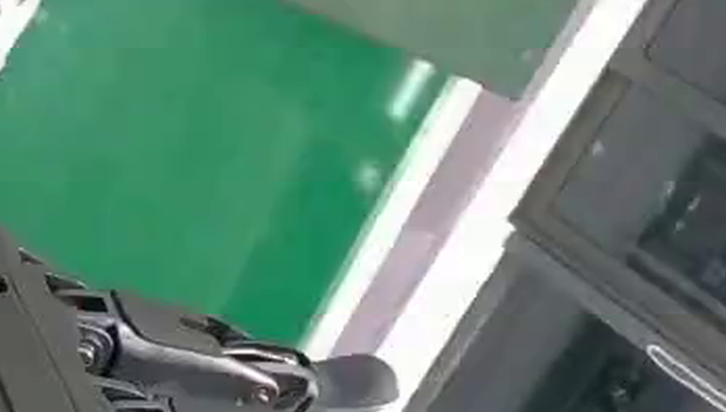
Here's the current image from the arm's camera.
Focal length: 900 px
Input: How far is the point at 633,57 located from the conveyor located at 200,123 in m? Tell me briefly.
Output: They're about 2.33 meters apart.
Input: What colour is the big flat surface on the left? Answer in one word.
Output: Green
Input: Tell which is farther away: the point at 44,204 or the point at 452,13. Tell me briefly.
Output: The more distant is the point at 452,13.
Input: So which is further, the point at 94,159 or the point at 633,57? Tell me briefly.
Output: The point at 633,57 is the more distant one.
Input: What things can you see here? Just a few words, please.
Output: Robot gripper, green surface, pale rails, dark grey panels
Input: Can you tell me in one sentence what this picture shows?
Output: A dark mechanical gripper is seen at the bottom of the view, over a shiny flat surface bordered by pale strips, with dark grey panels or containers alongside.
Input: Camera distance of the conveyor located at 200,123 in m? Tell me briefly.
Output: Looks like 0.59 meters.
